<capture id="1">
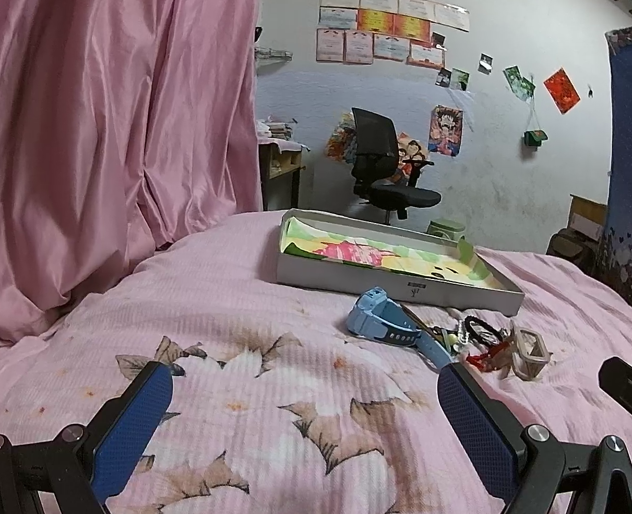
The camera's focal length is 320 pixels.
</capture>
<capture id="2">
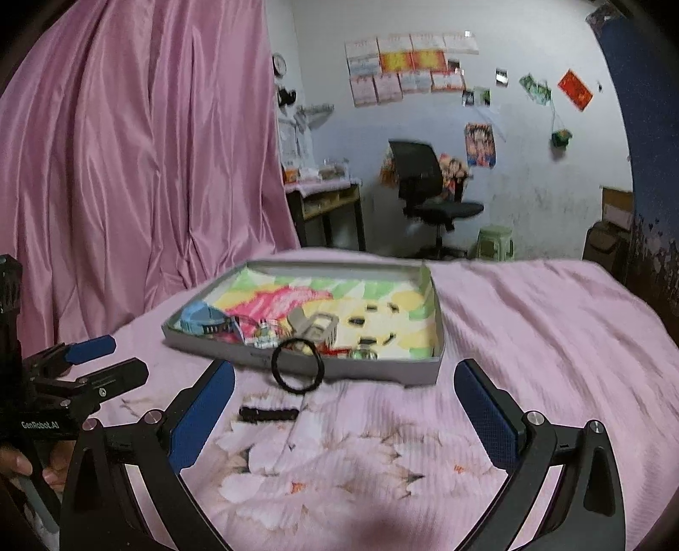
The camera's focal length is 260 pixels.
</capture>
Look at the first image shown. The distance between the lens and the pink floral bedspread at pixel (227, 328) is 219 mm.
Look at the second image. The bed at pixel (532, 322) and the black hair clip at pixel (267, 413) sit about 329 mm from each other.
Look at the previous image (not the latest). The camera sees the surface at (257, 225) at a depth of 583 mm.
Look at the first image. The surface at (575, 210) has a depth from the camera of 1399 mm.
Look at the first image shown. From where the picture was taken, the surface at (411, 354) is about 268 mm away.
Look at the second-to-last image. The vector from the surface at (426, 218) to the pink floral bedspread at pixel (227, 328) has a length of 2285 mm.
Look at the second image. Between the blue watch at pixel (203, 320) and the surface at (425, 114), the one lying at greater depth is the surface at (425, 114).
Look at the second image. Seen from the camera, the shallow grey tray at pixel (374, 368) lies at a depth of 229 mm.
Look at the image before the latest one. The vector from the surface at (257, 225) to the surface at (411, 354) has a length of 396 mm.
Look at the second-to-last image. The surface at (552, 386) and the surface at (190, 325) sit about 332 mm from each other.
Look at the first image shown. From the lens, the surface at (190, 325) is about 222 mm away.
